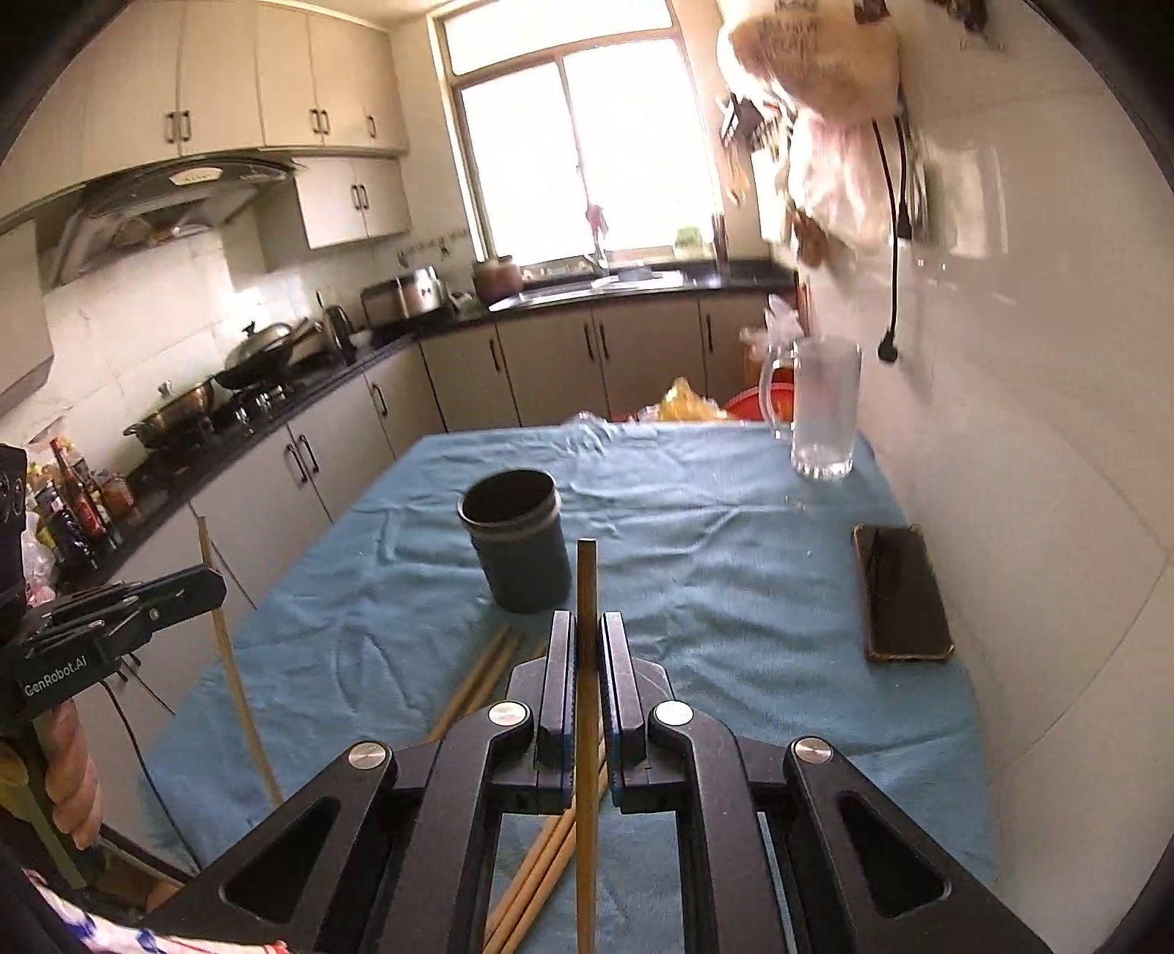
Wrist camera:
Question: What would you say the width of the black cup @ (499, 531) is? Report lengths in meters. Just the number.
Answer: 0.069

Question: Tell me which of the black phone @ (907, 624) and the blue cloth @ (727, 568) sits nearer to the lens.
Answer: black phone

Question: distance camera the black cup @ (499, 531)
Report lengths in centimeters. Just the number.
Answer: 33.1

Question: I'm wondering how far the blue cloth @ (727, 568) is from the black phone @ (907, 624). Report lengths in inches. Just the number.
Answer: 6.7

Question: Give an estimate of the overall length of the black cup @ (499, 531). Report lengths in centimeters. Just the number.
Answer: 12.3

